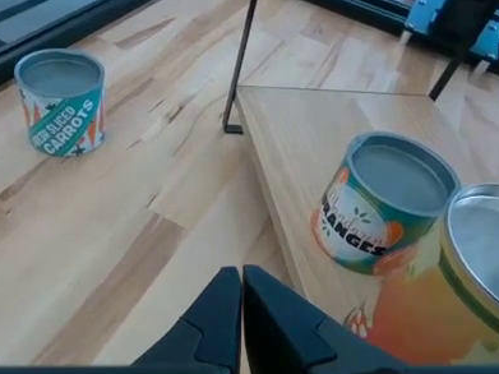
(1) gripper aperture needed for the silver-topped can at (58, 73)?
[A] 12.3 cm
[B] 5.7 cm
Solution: [B] 5.7 cm
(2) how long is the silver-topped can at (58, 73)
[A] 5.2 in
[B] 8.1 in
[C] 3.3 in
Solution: [C] 3.3 in
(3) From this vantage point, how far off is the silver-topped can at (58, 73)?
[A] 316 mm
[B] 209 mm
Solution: [A] 316 mm
